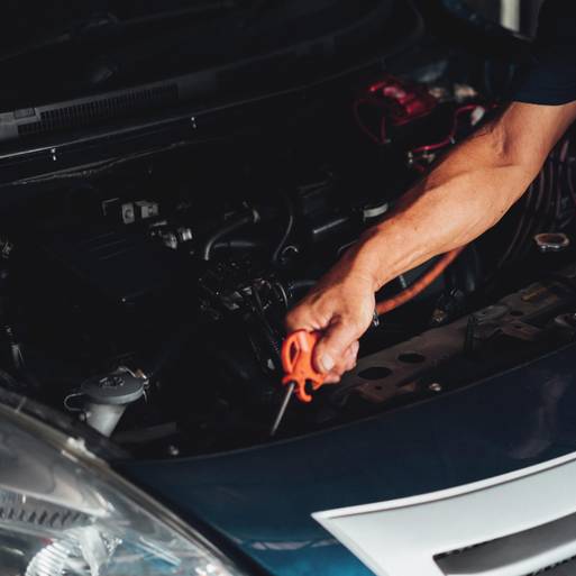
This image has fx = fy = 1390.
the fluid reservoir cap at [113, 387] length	0.07 m
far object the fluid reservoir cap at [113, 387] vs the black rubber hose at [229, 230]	the black rubber hose
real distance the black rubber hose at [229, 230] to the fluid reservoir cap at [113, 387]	0.37 m
